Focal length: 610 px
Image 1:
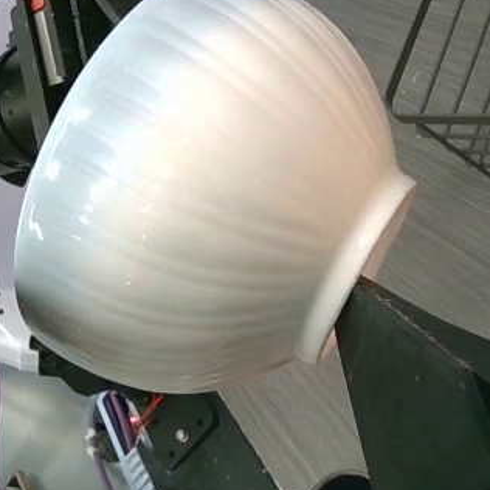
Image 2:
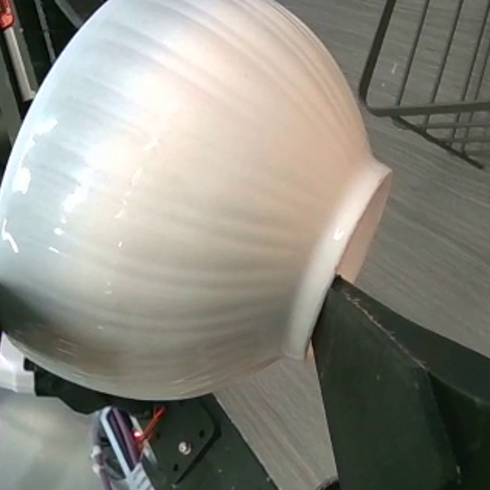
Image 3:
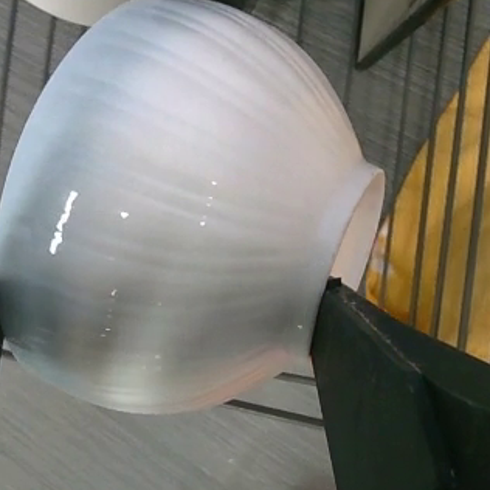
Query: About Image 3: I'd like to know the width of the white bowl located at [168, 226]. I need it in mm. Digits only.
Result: 74
